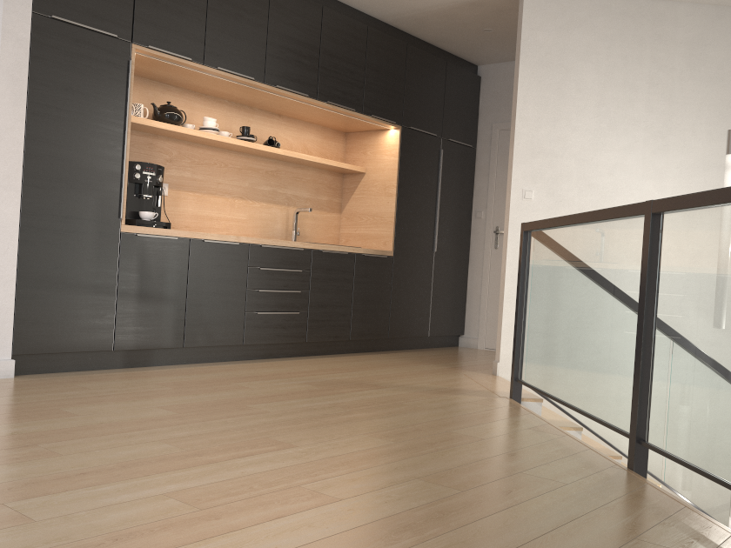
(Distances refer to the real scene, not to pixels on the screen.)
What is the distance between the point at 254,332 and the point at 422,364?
1.29 metres

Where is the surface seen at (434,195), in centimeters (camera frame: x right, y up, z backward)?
(62, 70, -690)

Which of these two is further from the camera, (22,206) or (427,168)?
(427,168)

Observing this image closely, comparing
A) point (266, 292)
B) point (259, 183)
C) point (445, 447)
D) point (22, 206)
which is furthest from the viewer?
point (259, 183)

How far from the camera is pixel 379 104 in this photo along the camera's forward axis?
6.23 meters

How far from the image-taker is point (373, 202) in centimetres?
660

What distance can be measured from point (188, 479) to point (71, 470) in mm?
367

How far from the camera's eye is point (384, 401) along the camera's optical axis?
4018mm

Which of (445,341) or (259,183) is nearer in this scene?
(259,183)

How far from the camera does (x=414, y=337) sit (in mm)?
6861

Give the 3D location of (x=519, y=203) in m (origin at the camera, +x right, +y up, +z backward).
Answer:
(1.06, 0.49, -5.37)

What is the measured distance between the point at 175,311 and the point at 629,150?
3.30m

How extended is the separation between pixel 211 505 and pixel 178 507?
0.09 metres

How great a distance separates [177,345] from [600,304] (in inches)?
105

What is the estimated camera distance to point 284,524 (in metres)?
2.01

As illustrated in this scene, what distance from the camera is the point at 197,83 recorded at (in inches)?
208

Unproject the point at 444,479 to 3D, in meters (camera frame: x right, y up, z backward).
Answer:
(0.26, -0.68, -2.56)

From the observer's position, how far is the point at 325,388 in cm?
432

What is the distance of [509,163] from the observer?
5.44 meters

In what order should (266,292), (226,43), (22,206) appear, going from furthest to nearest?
(266,292) > (226,43) > (22,206)

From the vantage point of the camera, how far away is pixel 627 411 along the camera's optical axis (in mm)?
2985

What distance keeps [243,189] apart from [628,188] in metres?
2.83
